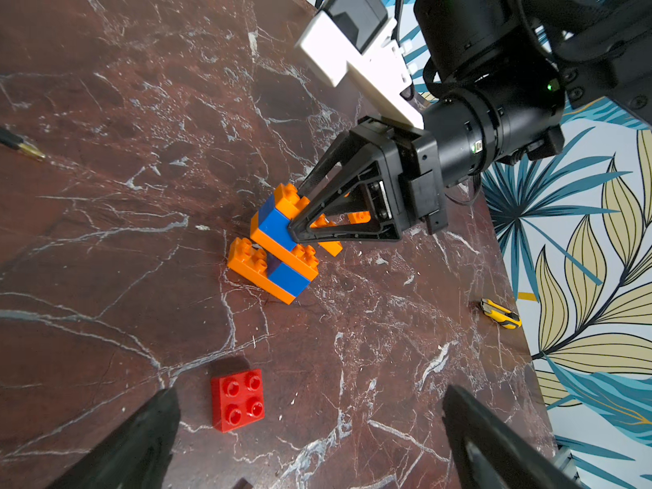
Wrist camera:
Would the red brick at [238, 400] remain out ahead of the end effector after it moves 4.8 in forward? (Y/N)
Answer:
N.
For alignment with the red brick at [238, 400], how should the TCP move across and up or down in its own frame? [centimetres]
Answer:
It's 4.9 cm to the left and 8.9 cm down in the gripper's frame.
